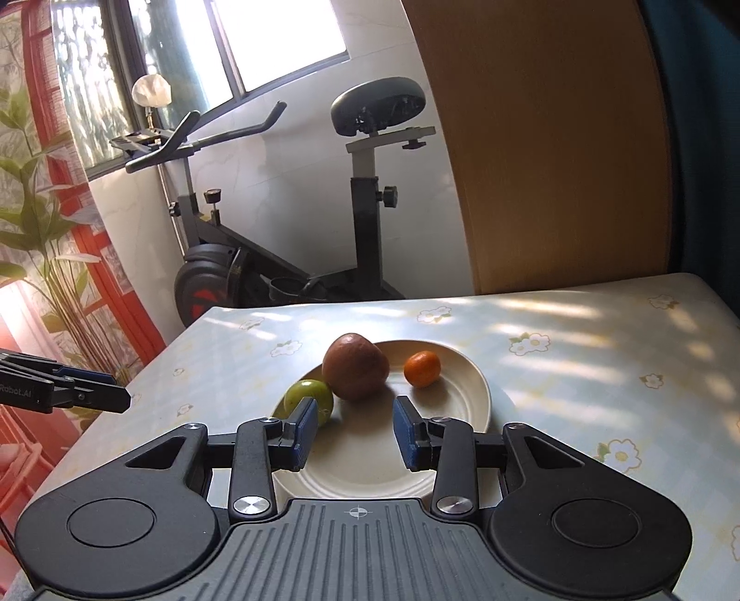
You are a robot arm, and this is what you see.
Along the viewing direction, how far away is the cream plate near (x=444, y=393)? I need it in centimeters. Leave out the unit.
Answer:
29.7
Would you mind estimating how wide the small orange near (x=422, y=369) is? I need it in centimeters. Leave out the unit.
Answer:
3.6
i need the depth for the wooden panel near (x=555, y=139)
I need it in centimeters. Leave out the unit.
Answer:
31.8
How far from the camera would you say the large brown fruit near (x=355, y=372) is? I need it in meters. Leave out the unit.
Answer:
0.301
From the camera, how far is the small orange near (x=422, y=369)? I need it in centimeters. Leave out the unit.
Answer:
30.3
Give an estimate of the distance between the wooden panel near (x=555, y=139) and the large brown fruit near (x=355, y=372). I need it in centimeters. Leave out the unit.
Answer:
35.7
